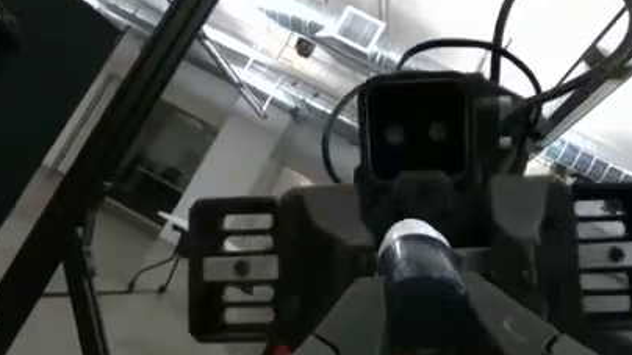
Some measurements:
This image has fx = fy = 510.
The image puts the spot at pixel <66, 7> at a depth of 3.1 m.
Along the optical axis, the spot at pixel <255, 157> is offset behind the spot at pixel <346, 50> by 0.9 m.
The estimated depth of the spot at pixel <3, 291> from the camera is 0.6 m.
Looking through the camera, the spot at pixel <405, 349> is about 0.1 m away.
Between the spot at pixel <287, 80> and the spot at pixel <474, 290>, the nearer to the camera turns out to be the spot at pixel <474, 290>.
distance from the spot at pixel <66, 7> to the spot at pixel <3, 291> is roughly 2.9 m
